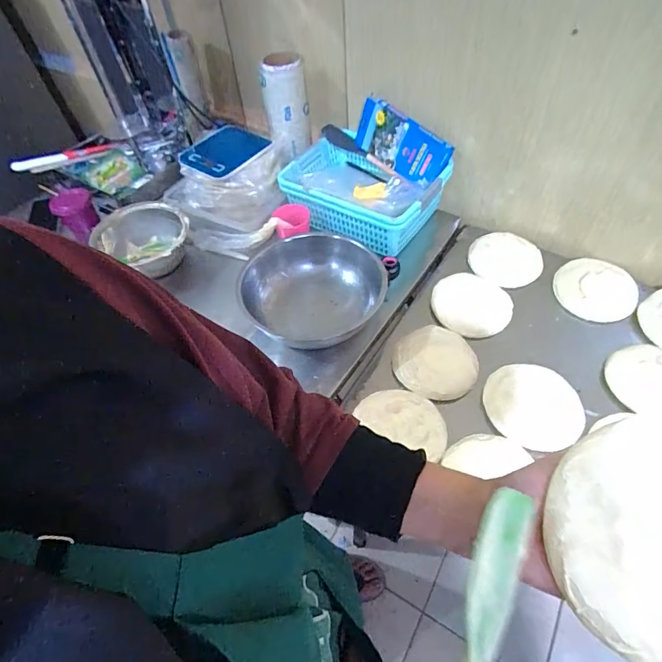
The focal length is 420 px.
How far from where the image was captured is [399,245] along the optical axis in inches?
33.65

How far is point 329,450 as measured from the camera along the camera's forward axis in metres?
0.35

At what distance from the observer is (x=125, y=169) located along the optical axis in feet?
3.18

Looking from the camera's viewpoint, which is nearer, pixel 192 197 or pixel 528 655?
pixel 192 197

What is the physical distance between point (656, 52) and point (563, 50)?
4.80 inches

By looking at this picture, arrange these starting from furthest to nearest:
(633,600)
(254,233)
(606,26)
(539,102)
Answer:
(254,233) → (539,102) → (606,26) → (633,600)

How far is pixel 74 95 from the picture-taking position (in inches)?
57.46

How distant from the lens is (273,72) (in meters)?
0.86

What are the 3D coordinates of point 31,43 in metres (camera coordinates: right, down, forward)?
(-1.002, -0.961, 1.408)

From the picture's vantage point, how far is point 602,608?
252mm

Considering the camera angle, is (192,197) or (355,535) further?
(355,535)

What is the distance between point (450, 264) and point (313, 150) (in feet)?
1.28

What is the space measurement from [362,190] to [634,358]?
58.6 cm

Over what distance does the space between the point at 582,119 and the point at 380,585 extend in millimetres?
1162

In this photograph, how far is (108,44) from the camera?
981 mm

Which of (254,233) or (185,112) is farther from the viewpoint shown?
(185,112)

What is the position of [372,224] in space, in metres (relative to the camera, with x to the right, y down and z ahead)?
(0.080, -0.206, 0.810)

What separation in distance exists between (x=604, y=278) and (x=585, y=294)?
5.5cm

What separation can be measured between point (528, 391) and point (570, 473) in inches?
17.41

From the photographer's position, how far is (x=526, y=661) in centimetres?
100.5

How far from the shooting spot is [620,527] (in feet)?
0.86

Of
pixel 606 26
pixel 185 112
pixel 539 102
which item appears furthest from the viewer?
pixel 185 112

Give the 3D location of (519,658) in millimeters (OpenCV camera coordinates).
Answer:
(452, 783, 1007)
